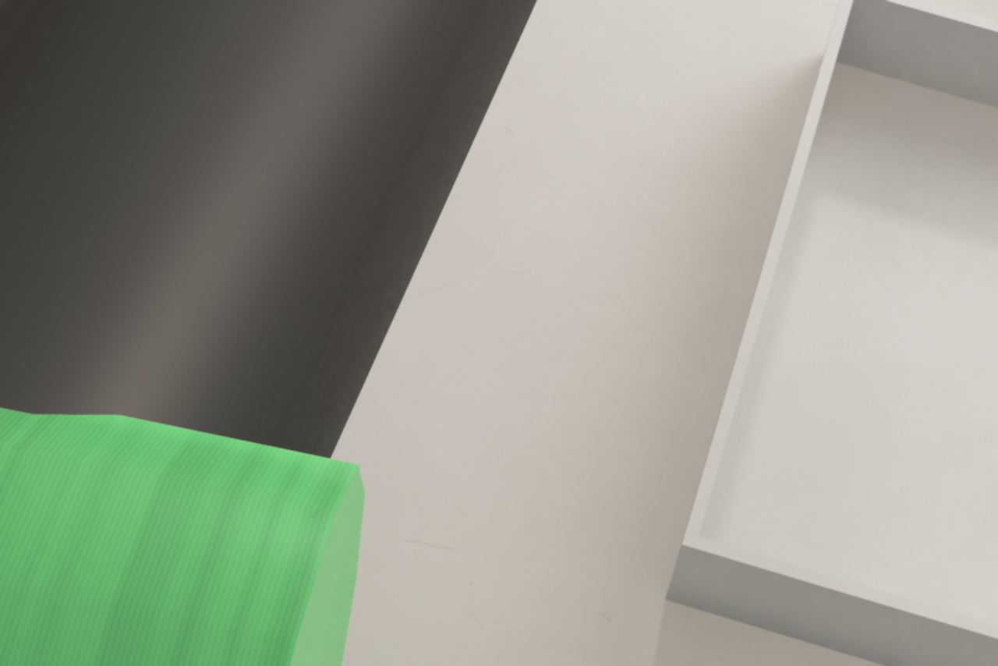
does point <379, 196> sit further than 30 inches away from the lens
No.
What's the depth to point <401, 28>? Answer in inches.
Approximately 15.2 inches.
What's the distance to point <848, 520> from the camera position? Answer in inches.
Approximately 35.2 inches.
Give me the range from the camera to point <691, 259>. Answer in inches.
Approximately 36.8 inches.
Tell me the distance from the viewpoint to point <840, 386>. Answer in inches.
Approximately 36.0 inches.
